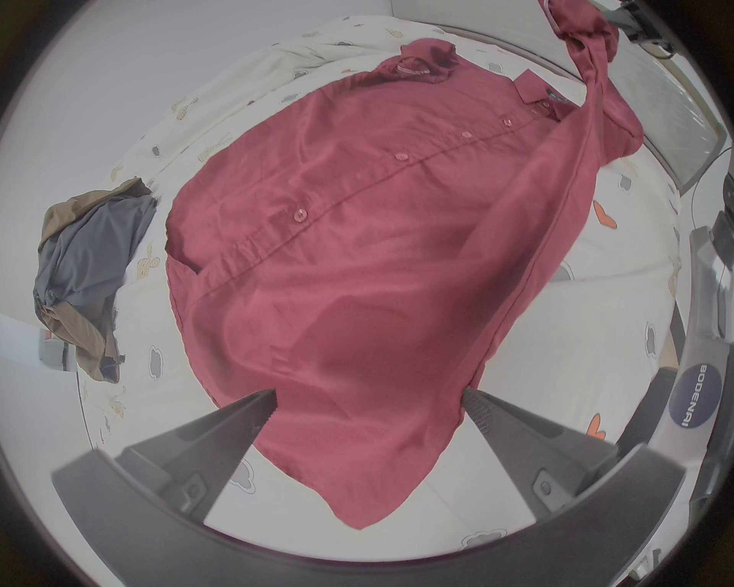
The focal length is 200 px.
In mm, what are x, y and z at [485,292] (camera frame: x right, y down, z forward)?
(77, -2, 117)

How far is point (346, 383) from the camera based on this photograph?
11.3 centimetres

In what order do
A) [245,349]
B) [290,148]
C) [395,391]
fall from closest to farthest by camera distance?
[395,391], [245,349], [290,148]

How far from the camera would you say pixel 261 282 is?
0.15m

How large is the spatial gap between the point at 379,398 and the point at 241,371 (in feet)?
0.34

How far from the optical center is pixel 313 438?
0.359 ft

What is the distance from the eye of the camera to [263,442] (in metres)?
0.12

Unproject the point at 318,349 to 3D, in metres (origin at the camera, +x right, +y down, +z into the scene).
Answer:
(-0.033, 0.037, 0.130)

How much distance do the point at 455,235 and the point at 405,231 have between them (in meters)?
0.04

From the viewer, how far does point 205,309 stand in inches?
5.96

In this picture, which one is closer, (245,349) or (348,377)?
(348,377)

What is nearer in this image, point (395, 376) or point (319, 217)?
point (395, 376)

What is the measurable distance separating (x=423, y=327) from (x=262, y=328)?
113 millimetres

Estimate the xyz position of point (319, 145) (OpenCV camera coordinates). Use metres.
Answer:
(-0.054, -0.173, 0.193)

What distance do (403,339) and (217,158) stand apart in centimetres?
36.4

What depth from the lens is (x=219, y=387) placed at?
4.70 inches

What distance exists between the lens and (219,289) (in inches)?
5.98

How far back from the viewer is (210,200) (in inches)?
7.86

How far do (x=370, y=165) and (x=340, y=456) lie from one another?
0.23 meters

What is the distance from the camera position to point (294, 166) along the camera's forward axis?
0.19 metres

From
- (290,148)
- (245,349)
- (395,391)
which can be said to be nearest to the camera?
(395,391)

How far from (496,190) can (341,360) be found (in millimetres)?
176
